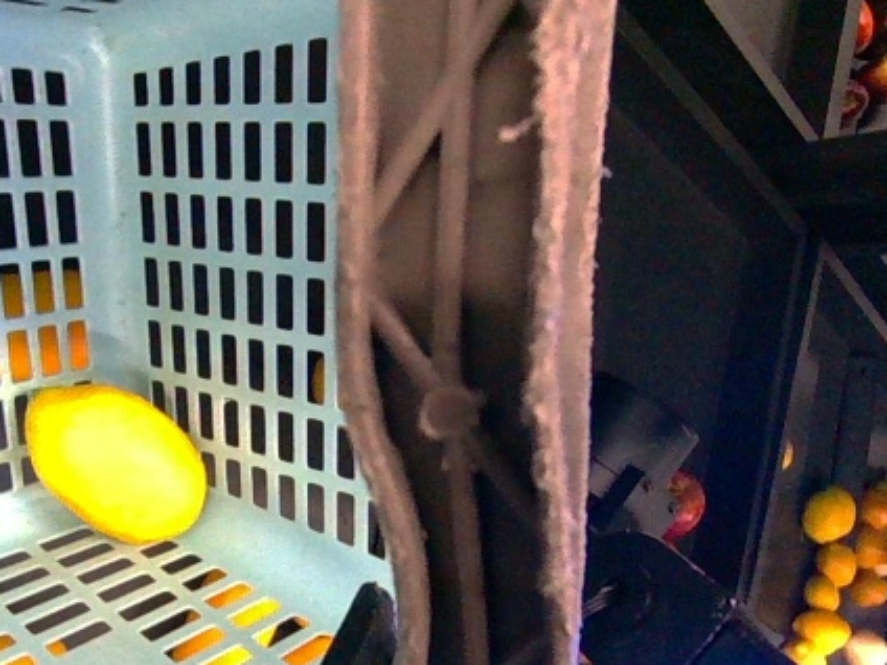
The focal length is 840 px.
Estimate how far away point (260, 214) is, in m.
0.291
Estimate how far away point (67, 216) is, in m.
0.324
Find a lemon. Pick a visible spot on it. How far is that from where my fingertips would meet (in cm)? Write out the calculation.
Where the fingertips would meet: at (431, 606), depth ≈ 10.2 cm
Lemon: at (116, 461), depth ≈ 32.1 cm
Forward = object depth − fingertip depth = 32.1 − 10.2 = 21.9 cm
Right of the fingertips ≈ -10.2 cm
Down from the fingertips ≈ -1.0 cm
Total distance = √(forward² + right² + down²) = √(21.9² + (-10.2)² + (-1.0)²) = 24.2 cm
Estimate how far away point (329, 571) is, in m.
0.311
